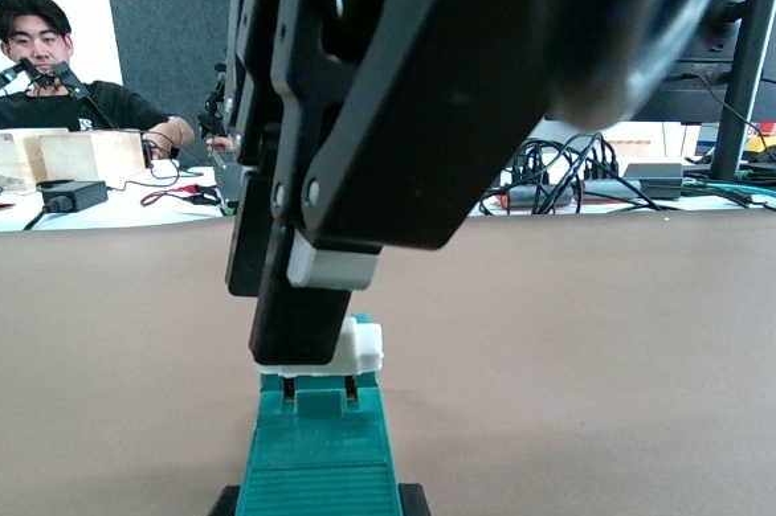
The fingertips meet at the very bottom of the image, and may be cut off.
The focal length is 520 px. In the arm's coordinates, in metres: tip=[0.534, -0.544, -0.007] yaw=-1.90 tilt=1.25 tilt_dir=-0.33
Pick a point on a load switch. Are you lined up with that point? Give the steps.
Load switch: pixel (318, 473)
Where the gripper would land if lowered vertically: (324, 513)
Offset right in the picture ≈ 0.000 m
Offset up in the picture ≈ -0.016 m, after correcting for the viewing angle (in raw pixels, the point is above the landing spot)
Picture right, in the arm's axes = (cos(yaw), sin(yaw)) = (cos(-1.90), sin(-1.90)) = (-0.323, -0.946)
Picture up, in the arm's axes = (-sin(yaw), cos(yaw)) = (0.946, -0.323)
Move = offset right * picture right + offset up * picture up = 0.000 * (-0.323, -0.946) + (-0.016) * (0.946, -0.323) = (-0.015, 0.005) m
New position = tip + move = (0.534, -0.544) + (-0.015, 0.005) = (0.519, -0.539) m
Length of the move = sqrt((-0.015)^2 + 0.005^2) = 0.016 m
Lined up (within 0.02 m)? 0.016 < 0.02, so yes
